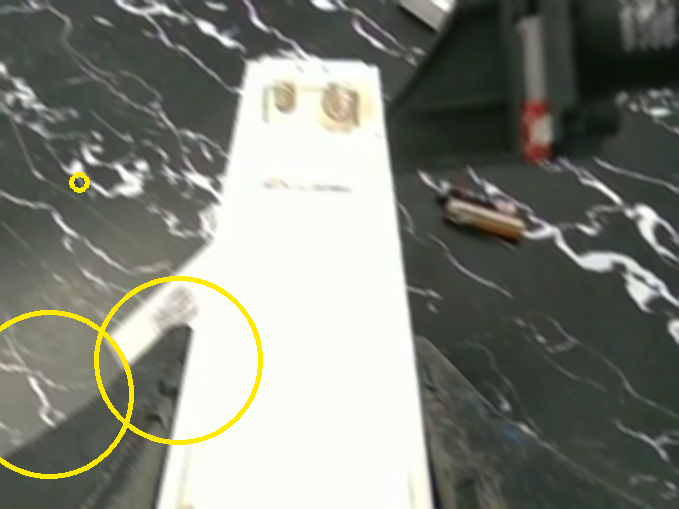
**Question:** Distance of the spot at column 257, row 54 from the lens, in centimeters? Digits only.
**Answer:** 55

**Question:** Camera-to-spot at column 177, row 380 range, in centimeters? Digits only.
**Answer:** 12

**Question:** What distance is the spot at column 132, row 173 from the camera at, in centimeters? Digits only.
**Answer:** 49

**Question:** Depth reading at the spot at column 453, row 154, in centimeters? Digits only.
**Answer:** 37

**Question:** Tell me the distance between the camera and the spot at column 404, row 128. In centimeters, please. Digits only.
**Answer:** 37

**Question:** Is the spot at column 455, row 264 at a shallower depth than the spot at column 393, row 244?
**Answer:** No

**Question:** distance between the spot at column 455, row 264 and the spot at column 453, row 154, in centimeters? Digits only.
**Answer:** 14

